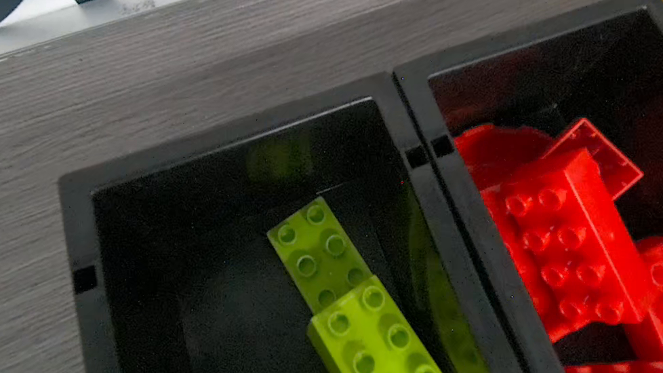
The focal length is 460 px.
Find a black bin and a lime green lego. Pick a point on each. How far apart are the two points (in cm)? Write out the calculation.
Black bin: pixel (608, 63), depth ~ 20.8 cm
Lime green lego: pixel (318, 255), depth ~ 20.5 cm
Difference in the image plane ~ 15.4 cm
Depth difference = 20.8 - 20.5 = 0.3 cm
Straight-line distance = sqrt(difference in the image plane**2 + depth difference**2) = sqrt(15.4**2 + 0.3**2) = 15.4 cm
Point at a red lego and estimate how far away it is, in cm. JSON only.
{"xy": [576, 238], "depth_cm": 17.4}
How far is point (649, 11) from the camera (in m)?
0.18
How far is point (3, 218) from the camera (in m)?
0.23
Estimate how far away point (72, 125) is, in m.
0.25
